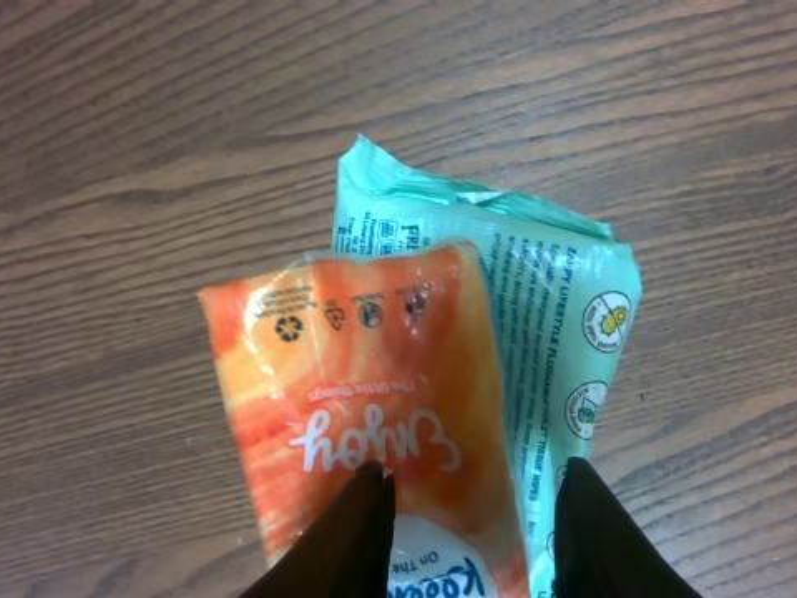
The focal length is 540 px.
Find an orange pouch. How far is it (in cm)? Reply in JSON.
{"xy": [356, 357], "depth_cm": 9.6}
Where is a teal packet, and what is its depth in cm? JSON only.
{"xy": [563, 268], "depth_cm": 11.0}
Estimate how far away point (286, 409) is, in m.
0.099
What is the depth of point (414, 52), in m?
0.222
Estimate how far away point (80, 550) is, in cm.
24.5
